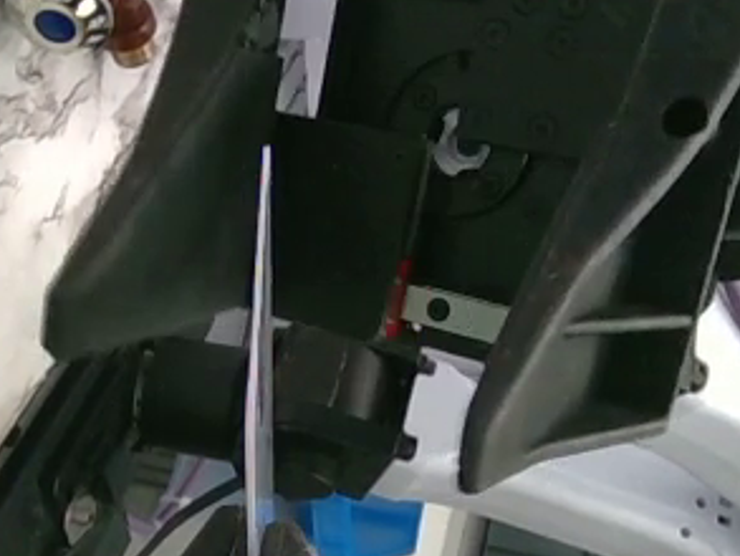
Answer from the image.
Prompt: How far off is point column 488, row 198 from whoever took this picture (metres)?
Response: 0.241m

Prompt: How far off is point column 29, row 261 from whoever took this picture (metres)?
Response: 0.413m

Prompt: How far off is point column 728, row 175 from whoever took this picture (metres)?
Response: 0.205m

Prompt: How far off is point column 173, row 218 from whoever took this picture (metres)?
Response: 0.206m

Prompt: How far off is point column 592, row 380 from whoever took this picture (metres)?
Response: 0.201m

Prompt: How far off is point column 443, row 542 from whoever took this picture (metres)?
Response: 2.655m

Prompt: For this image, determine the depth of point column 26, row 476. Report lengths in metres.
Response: 0.427m

